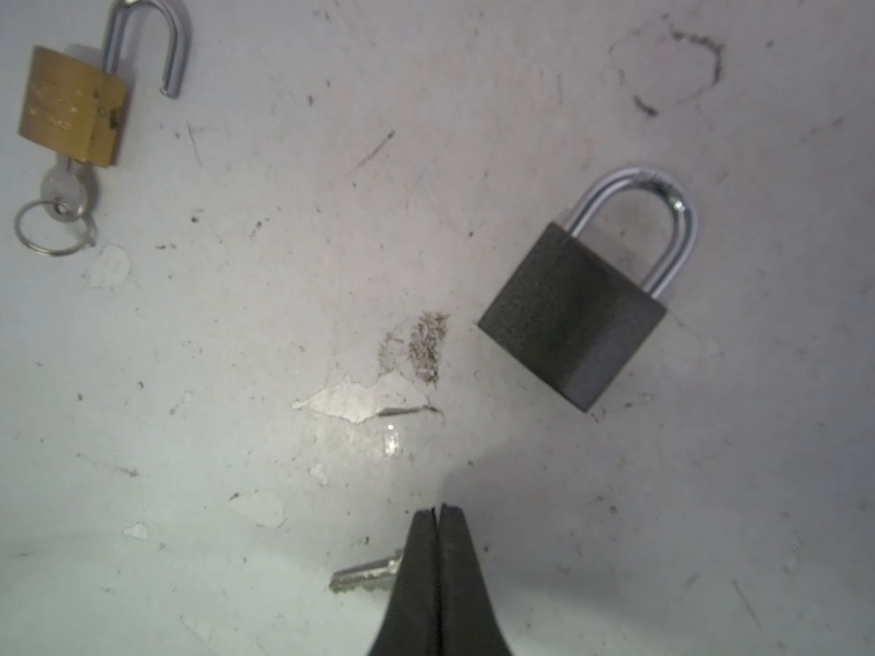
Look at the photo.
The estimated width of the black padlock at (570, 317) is 3.1 cm.
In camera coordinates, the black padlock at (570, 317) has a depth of 8.2 cm.
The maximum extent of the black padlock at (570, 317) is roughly 5.4 cm.
